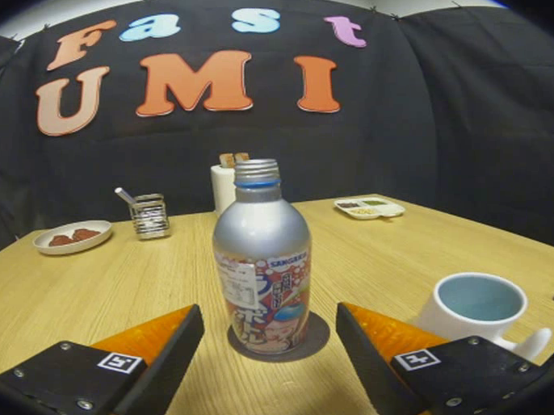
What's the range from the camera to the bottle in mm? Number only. 156
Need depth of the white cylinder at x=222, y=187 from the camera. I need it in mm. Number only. 497
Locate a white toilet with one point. can't see any white toilet
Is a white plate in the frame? yes
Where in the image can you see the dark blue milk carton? dark blue milk carton not found
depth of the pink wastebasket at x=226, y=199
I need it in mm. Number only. no pink wastebasket in this image
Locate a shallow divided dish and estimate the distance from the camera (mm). x=369, y=207, 567 mm
